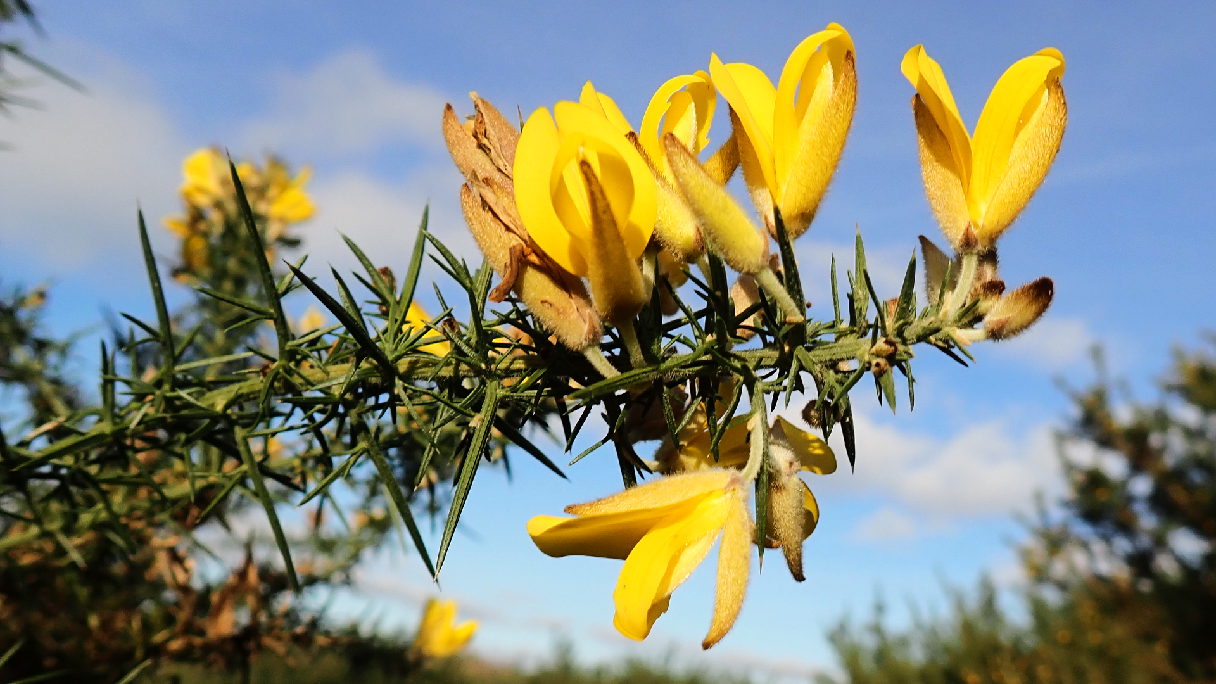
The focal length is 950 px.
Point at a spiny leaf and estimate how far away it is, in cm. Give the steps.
Location: (263, 266)
Edge pixels: (228, 157), (289, 357)
Apparent size = √((289 − 228)² + (357 − 157)²) = 209 px
True size ≈ 1.9 cm
Depth = focal length × true size ÷ apparent size = 950 × 1.9 ÷ 209 = 8.6 cm
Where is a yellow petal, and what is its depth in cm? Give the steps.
Location: (1008, 122)
Edge pixels: (972, 218), (1044, 50)
Apparent size = √((1044 − 972)² + (218 − 50)²) = 183 px
True size ≈ 1.5 cm
Depth = focal length × true size ÷ apparent size = 950 × 1.5 ÷ 183 = 7.8 cm
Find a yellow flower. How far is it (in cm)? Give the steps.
Location: (589, 199)
Edge pixels: (557, 104), (625, 320)
Apparent size = √((625 − 557)² + (320 − 104)²) = 226 px
True size ≈ 1.7 cm
Depth = focal length × true size ÷ apparent size = 950 × 1.7 ÷ 226 = 7.1 cm
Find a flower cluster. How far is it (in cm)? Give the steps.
Location: (683, 218)
Edge pixels: (532, 520), (1057, 52)
Apparent size = √((1057 − 532)² + (520 − 52)²) = 703 px
True size ≈ 5.7 cm
Depth = focal length × true size ÷ apparent size = 950 × 5.7 ÷ 703 = 7.7 cm
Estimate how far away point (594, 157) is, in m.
0.071
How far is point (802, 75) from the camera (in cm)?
8.1
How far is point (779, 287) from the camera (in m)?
0.075
